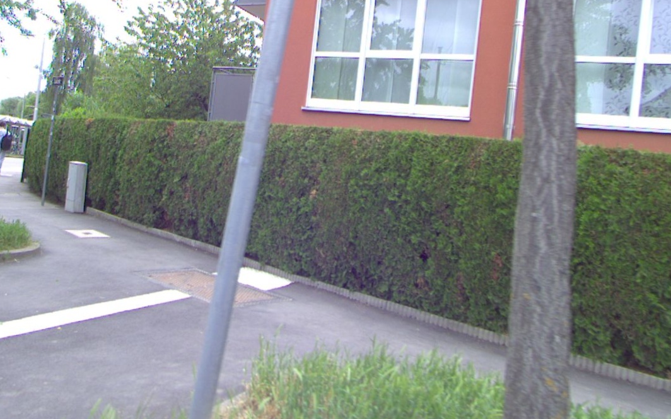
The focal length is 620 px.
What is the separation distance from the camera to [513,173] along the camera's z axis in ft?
19.6

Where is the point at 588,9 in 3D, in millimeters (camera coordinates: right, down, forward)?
(924, -716, 2386)

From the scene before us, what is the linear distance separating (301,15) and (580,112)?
43.7 inches

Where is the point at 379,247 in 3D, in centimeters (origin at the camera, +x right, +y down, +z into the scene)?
(44, 38, 676)

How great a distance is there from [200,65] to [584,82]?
23733 mm

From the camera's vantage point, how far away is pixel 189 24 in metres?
23.7

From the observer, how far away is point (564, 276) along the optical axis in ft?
7.91

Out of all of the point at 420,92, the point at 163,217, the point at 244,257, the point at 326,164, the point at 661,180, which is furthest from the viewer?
the point at 420,92

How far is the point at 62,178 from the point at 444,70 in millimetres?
8332

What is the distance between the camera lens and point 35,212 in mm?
11636

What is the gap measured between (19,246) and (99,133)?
17.3 feet

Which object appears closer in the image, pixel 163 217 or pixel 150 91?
pixel 163 217

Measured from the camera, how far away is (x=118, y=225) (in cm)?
1062

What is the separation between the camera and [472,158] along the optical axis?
6.26 meters

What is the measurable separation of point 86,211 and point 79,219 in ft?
4.02

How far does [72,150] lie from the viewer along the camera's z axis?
41.3ft

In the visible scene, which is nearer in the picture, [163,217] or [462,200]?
[462,200]

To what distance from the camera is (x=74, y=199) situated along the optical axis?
11.8 meters

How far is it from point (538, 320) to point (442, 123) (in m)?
4.93

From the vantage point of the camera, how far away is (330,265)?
23.8 feet

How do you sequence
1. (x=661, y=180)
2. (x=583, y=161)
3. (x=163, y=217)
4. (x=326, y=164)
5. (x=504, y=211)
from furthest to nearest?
(x=163, y=217) > (x=326, y=164) > (x=504, y=211) > (x=661, y=180) > (x=583, y=161)

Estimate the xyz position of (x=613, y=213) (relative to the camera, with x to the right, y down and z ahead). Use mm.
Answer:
(2241, 22, 5414)

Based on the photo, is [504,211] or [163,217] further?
[163,217]
